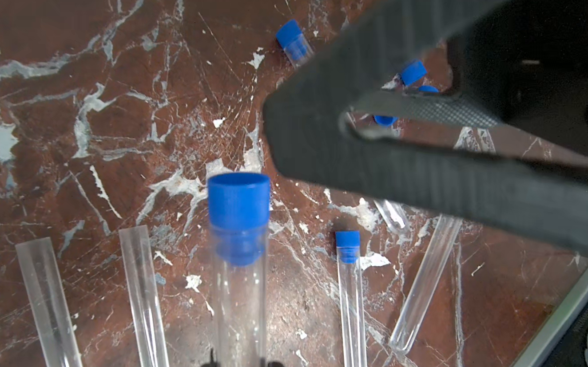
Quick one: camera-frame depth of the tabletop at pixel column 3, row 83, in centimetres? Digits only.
13.9

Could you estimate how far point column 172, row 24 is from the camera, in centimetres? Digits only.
18.4

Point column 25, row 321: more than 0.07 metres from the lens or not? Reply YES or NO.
YES

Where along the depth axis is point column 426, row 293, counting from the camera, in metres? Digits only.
0.248

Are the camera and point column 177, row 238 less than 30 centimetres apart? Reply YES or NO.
YES

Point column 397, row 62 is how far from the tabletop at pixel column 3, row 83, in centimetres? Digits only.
19.3

